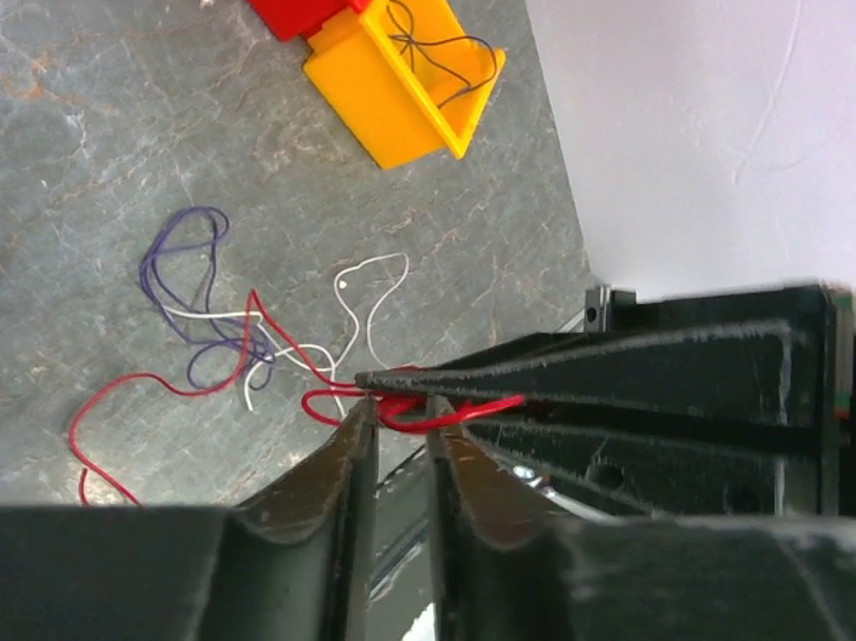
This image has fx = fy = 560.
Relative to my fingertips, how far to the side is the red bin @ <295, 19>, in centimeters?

Approximately 7.1 centimeters left.

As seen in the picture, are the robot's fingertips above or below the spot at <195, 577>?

The robot's fingertips appear above the spot at <195, 577> in the picture.

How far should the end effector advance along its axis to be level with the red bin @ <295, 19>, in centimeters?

About 32.1 centimeters along the axis.

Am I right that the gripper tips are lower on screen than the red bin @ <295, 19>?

Yes.

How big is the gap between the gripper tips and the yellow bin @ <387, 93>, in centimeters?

About 31.0 centimeters straight-line.

